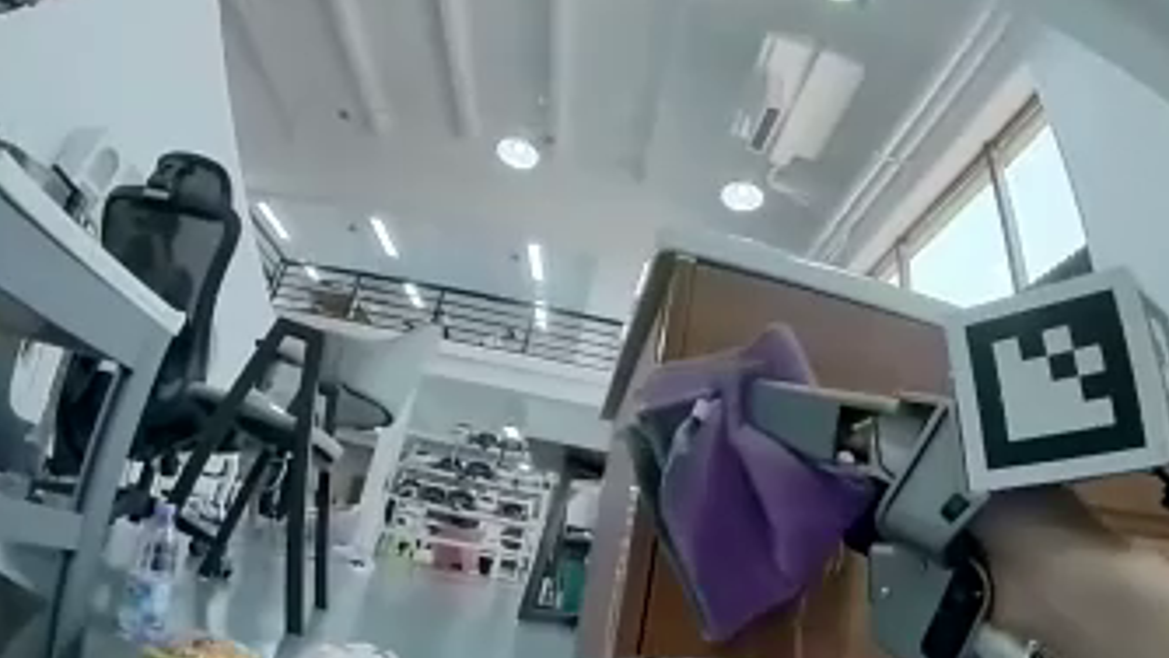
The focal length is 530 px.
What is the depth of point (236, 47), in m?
4.89
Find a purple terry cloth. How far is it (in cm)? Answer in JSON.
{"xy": [750, 519], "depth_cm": 27.3}
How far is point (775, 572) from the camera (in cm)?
26.8
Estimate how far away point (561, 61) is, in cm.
541.9
